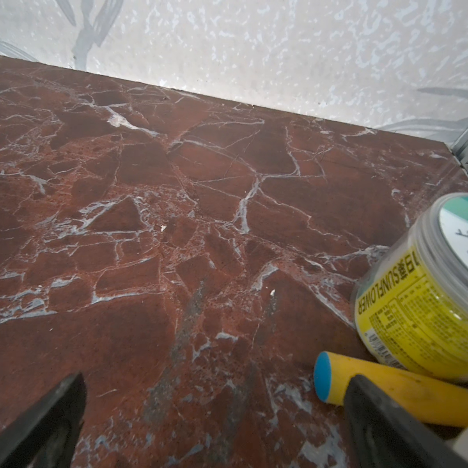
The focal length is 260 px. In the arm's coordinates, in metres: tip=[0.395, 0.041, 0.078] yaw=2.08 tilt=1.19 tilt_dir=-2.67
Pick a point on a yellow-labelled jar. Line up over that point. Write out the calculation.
Yellow-labelled jar: pixel (454, 308)
Where the gripper would land: (200, 421)
Error right in the image ≈ 0.118 m
Error up in the image ≈ 0.036 m
Image right, in the arm's axes = (cos(yaw), sin(yaw)) = (cos(2.08), sin(2.08)) = (-0.487, 0.873)
Image up, in the arm's axes = (-sin(yaw), cos(yaw)) = (-0.873, -0.487)
Move = error right * image right + error up * image up = 0.118 * (-0.487, 0.873) + 0.036 * (-0.873, -0.487) = (-0.089, 0.085) m
Goal = tip + move = (0.395, 0.041) + (-0.089, 0.085) = (0.306, 0.126) m
Distance to move = sqrt((-0.089)^2 + 0.085^2) = 0.123 m
Lined up to begin with (within 0.02 m)? 0.123 >= 0.02, so no
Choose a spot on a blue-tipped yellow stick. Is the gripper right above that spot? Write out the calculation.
Blue-tipped yellow stick: pixel (414, 385)
Where the gripper would land: (200, 421)
Error right in the image ≈ 0.117 m
Error up in the image ≈ 0.014 m
Image right, in the arm's axes = (cos(yaw), sin(yaw)) = (cos(2.08), sin(2.08)) = (-0.487, 0.873)
Image up, in the arm's axes = (-sin(yaw), cos(yaw)) = (-0.873, -0.487)
Move = error right * image right + error up * image up = 0.117 * (-0.487, 0.873) + 0.014 * (-0.873, -0.487) = (-0.069, 0.095) m
Goal = tip + move = (0.395, 0.041) + (-0.069, 0.095) = (0.326, 0.136) m
Distance to move = sqrt((-0.069)^2 + 0.095^2) = 0.117 m
Lined up (within 0.02 m)? 0.117 >= 0.02, so no
